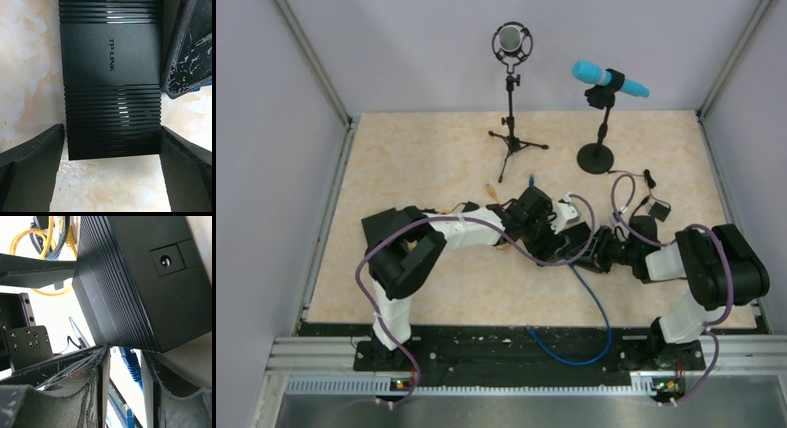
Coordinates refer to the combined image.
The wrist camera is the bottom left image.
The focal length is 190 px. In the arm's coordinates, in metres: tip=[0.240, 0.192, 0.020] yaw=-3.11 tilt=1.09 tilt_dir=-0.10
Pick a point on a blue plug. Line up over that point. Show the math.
Blue plug: pixel (131, 364)
Going straight down, the gripper lands at: (126, 349)
Error right in the image ≈ 0.011 m
Error up in the image ≈ -0.003 m
Image right, in the arm's axes = (cos(yaw), sin(yaw)) = (cos(-3.11), sin(-3.11)) = (-1.000, -0.032)
Image up, in the arm's axes = (-sin(yaw), cos(yaw)) = (0.032, -1.000)
Move = error right × image right + error up × image up = 0.011 × (-1.000, -0.032) + (-0.003) × (0.032, -1.000) = (-0.011, 0.003) m
Goal = tip + move = (0.240, 0.192) + (-0.011, 0.003) = (0.229, 0.195) m
Length of the move = √((-0.011)² + 0.003²) = 0.011 m
Lined up to begin with (within 0.02 m)? 0.011 < 0.02, so yes
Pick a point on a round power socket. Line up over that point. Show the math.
Round power socket: pixel (164, 260)
Going straight down, the gripper lands at: (126, 349)
Error right in the image ≈ 0.036 m
Error up in the image ≈ 0.089 m
Image right, in the arm's axes = (cos(yaw), sin(yaw)) = (cos(-3.11), sin(-3.11)) = (-1.000, -0.032)
Image up, in the arm's axes = (-sin(yaw), cos(yaw)) = (0.032, -1.000)
Move = error right × image right + error up × image up = 0.036 × (-1.000, -0.032) + 0.089 × (0.032, -1.000) = (-0.033, -0.090) m
Goal = tip + move = (0.240, 0.192) + (-0.033, -0.090) = (0.207, 0.102) m
Length of the move = √((-0.033)² + (-0.090)²) = 0.096 m
Lined up to begin with (within 0.02 m)? 0.096 ≥ 0.02, so no
